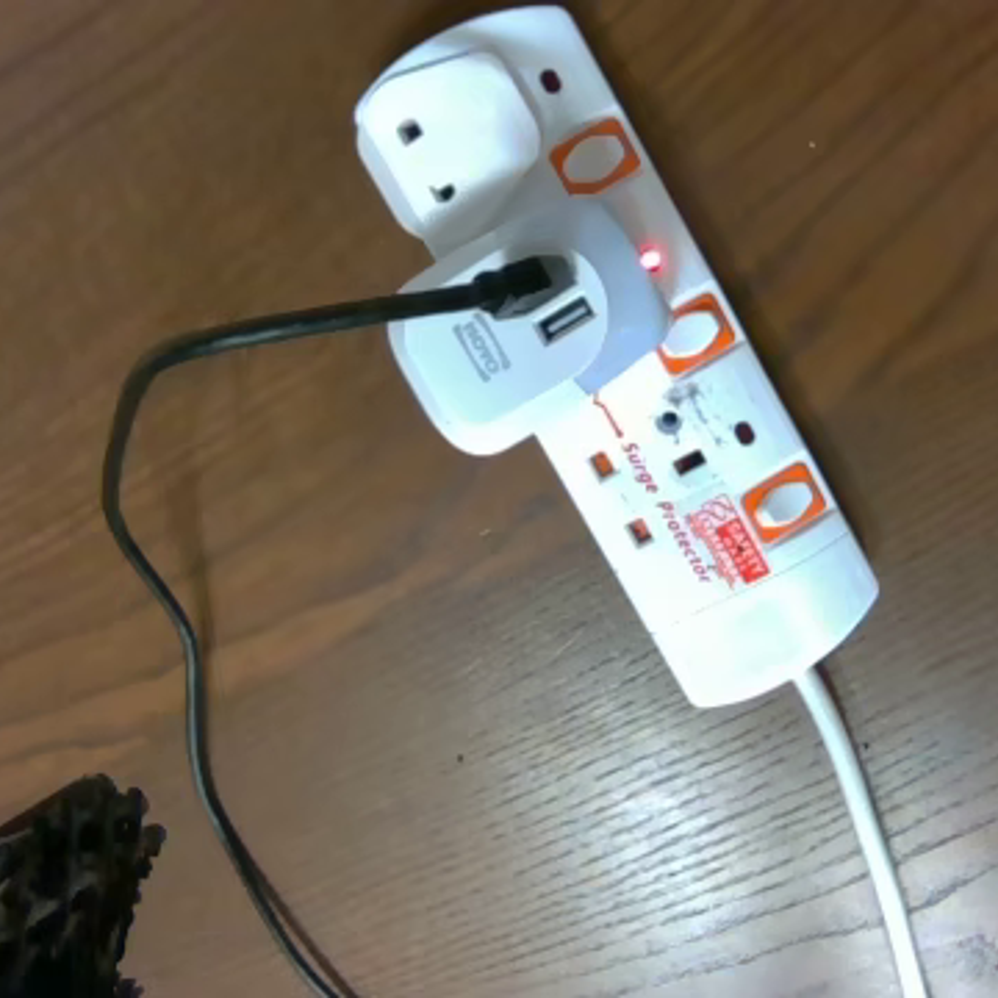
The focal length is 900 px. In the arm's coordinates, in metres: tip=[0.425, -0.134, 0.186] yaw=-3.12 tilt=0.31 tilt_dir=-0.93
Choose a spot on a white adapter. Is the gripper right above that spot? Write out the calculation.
White adapter: pixel (489, 350)
Going straight down, the gripper lands at: (660, 516)
Error right in the image: about -0.042 m
Error up in the image: about 0.047 m
Image right, in the arm's axes = (cos(yaw), sin(yaw)) = (cos(-3.12), sin(-3.12)) = (-1.000, -0.022)
Image up, in the arm's axes = (-sin(yaw), cos(yaw)) = (0.022, -1.000)
Move = error right * image right + error up * image up = -0.042 * (-1.000, -0.022) + 0.047 * (0.022, -1.000) = (0.043, -0.046) m
New position = tip + move = (0.425, -0.134) + (0.043, -0.046) = (0.468, -0.180) m
Length of the move = sqrt(0.043^2 + (-0.046)^2) = 0.063 m
Lined up (within 0.02 m)? 0.063 >= 0.02, so no
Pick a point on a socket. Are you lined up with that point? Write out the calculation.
Socket: pixel (738, 528)
Going straight down, the gripper lands at: (660, 516)
Error right in the image: about 0.022 m
Error up in the image: about -0.002 m
Image right, in the arm's axes = (cos(yaw), sin(yaw)) = (cos(-3.12), sin(-3.12)) = (-1.000, -0.022)
Image up, in the arm's axes = (-sin(yaw), cos(yaw)) = (0.022, -1.000)
Move = error right * image right + error up * image up = 0.022 * (-1.000, -0.022) + (-0.002) * (0.022, -1.000) = (-0.022, 0.002) m
New position = tip + move = (0.425, -0.134) + (-0.022, 0.002) = (0.403, -0.132) m
Length of the move = sqrt((-0.022)^2 + 0.002^2) = 0.022 m
Lined up (within 0.02 m)? 0.022 >= 0.02, so no
